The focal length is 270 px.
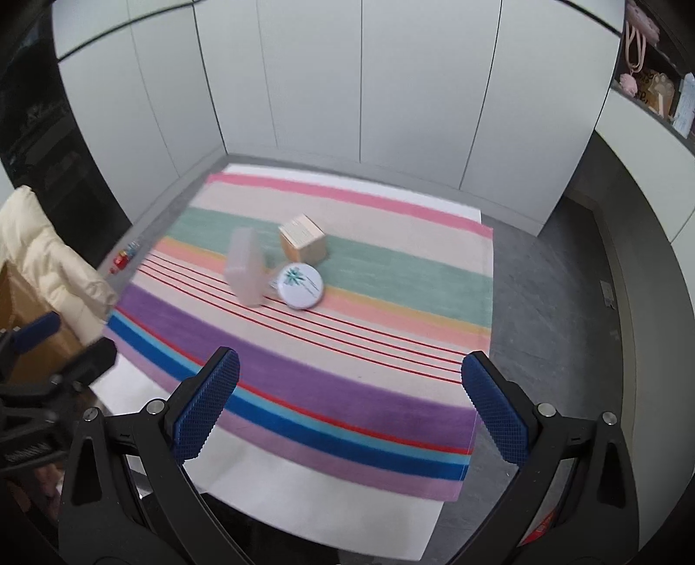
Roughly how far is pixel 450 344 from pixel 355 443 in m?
0.159

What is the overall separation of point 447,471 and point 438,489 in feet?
0.076

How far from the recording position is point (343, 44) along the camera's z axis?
0.716 m

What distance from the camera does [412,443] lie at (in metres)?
0.235

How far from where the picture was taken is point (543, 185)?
2.692 ft

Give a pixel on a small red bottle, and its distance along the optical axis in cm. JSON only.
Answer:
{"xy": [125, 256], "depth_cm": 92.3}

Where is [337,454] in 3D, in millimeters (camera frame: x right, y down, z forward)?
(-11, 186, 230)

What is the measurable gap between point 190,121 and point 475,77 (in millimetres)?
1339

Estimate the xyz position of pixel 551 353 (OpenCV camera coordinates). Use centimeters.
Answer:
(71.6, 28.2, 71.3)

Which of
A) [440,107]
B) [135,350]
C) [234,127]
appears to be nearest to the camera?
[135,350]

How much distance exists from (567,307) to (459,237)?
2.780 ft

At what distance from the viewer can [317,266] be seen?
0.366 metres

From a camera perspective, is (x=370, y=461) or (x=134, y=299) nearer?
(x=370, y=461)

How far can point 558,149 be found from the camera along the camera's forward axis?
26.54 inches

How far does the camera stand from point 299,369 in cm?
28.5

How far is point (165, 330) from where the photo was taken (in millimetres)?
306

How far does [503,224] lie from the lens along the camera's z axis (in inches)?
41.53

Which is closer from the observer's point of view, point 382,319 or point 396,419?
point 396,419
